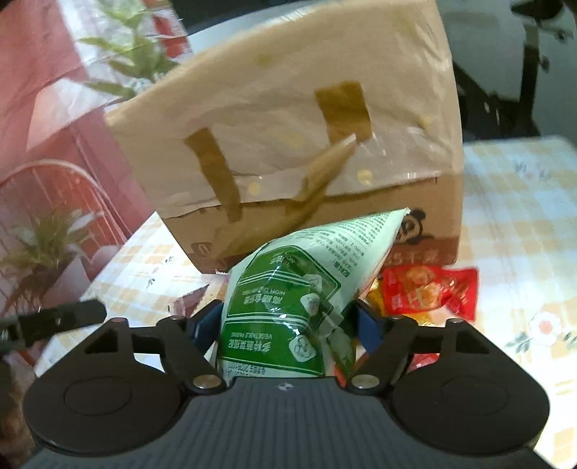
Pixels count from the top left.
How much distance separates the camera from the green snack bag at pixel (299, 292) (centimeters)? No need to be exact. 10 centimeters.
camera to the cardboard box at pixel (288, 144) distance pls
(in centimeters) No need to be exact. 17 centimeters.
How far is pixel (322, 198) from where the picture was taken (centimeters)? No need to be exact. 19 centimeters.
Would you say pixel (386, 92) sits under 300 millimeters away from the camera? Yep.
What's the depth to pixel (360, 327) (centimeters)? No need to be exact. 11 centimeters.
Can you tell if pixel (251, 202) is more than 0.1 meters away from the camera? Yep.
